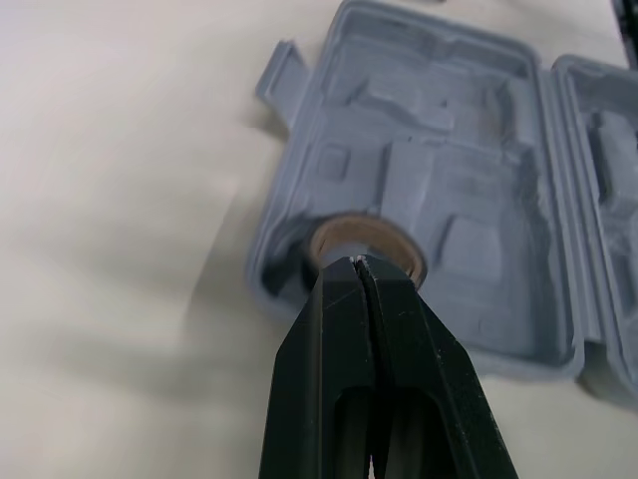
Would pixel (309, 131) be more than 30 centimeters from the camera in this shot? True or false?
False.
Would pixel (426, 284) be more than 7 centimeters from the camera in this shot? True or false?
True.
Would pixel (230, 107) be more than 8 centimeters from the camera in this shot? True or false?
True.
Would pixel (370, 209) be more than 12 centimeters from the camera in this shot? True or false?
True.
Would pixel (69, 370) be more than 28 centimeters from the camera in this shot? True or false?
False.
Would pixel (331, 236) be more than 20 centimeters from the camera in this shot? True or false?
False.
